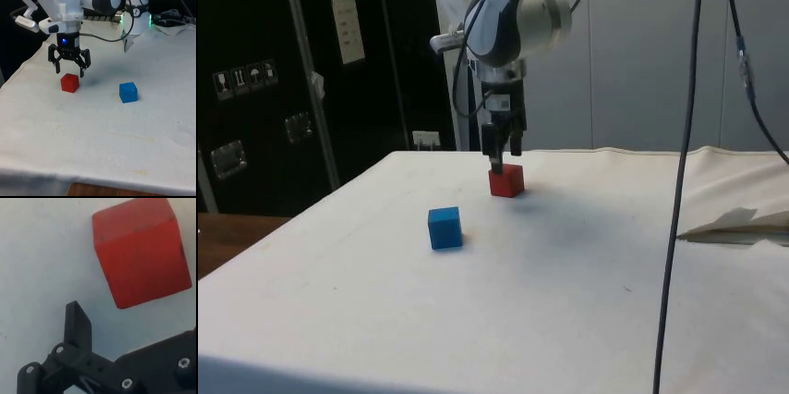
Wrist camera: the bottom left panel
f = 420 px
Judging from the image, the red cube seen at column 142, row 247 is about 66 millimetres long.
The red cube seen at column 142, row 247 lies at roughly 237 millimetres from the camera.
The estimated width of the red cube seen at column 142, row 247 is 47 millimetres.
